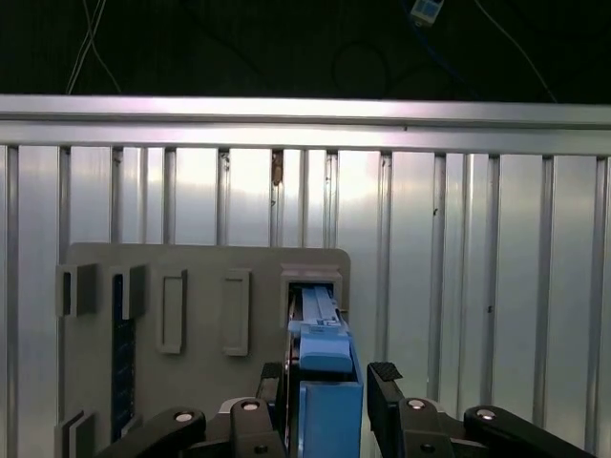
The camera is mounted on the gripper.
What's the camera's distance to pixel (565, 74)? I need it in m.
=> 1.094 m.
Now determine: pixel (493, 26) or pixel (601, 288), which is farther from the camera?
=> Pixel (493, 26).
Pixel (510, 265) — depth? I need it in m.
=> 0.278 m.
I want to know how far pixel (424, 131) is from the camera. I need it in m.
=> 0.277 m.
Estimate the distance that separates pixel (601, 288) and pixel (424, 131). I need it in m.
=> 0.176 m.
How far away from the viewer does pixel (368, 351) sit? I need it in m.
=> 0.280 m.
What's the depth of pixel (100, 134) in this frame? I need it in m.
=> 0.281 m.
